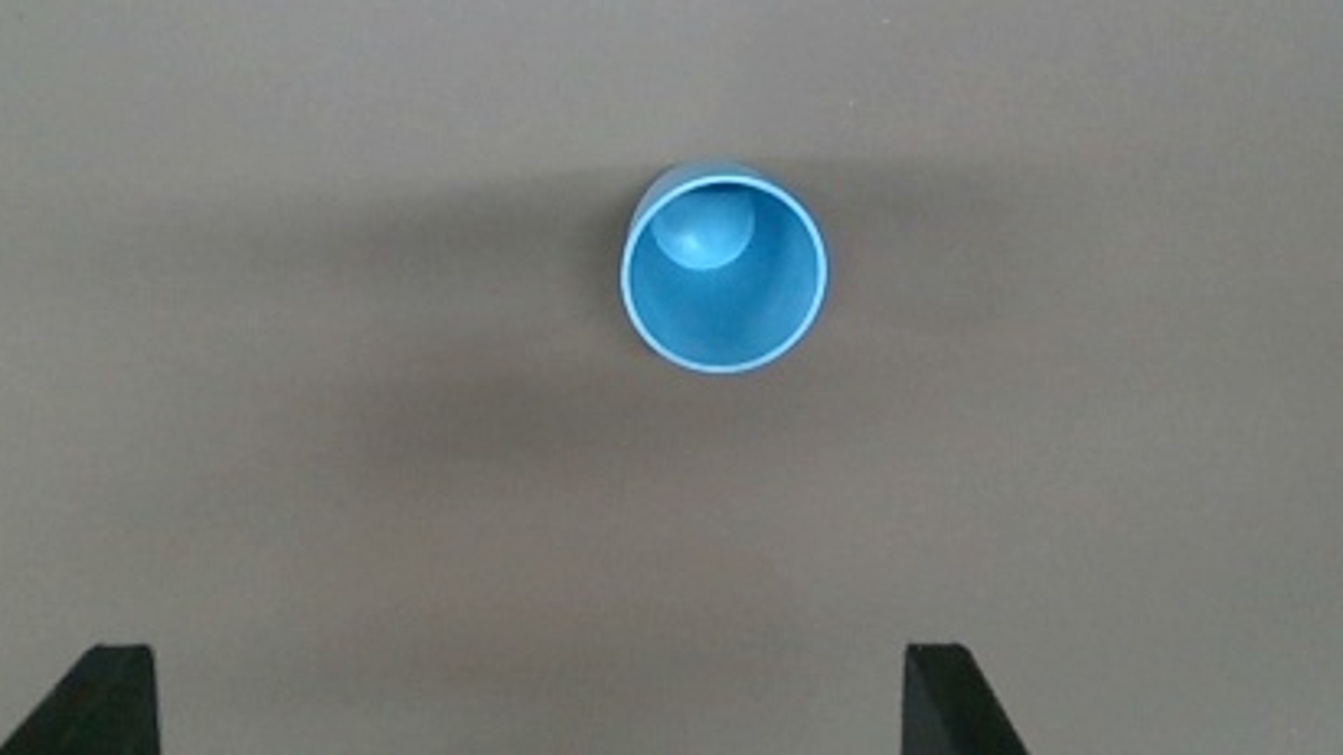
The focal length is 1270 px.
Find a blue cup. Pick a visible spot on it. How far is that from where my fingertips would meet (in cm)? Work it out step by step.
Where the fingertips would meet: at (535, 672), depth: about 16.4 cm
Blue cup: at (723, 269), depth: about 57.0 cm
Ahead = object depth - fingertip depth = 57.0 - 16.4 = 40.6 cm
Right of the fingertips: about 5.9 cm
Down from the fingertips: about -2.8 cm
Distance = sqrt(ahead^2 + right^2 + down^2) = sqrt(40.6^2 + 5.9^2 + (-2.8)^2) = 41.1 cm
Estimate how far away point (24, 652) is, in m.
0.60
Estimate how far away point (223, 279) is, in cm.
57.2
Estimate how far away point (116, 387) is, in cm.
58.0
